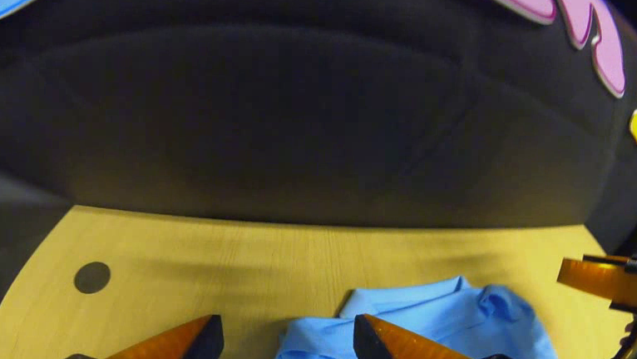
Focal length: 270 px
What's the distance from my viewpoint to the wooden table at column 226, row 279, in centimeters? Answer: 25.0 cm
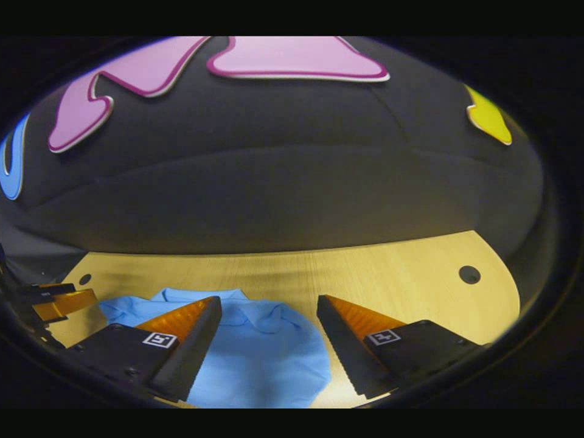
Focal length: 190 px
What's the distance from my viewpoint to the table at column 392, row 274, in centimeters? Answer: 27.1 cm
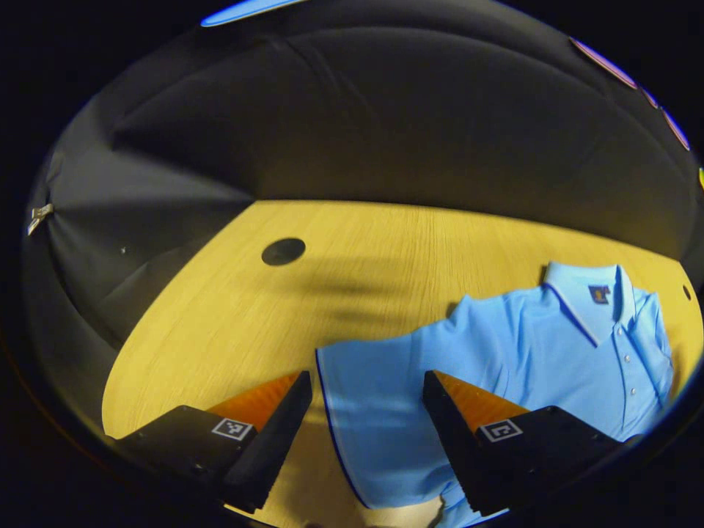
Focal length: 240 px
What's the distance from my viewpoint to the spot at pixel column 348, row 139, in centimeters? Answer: 22.2 cm
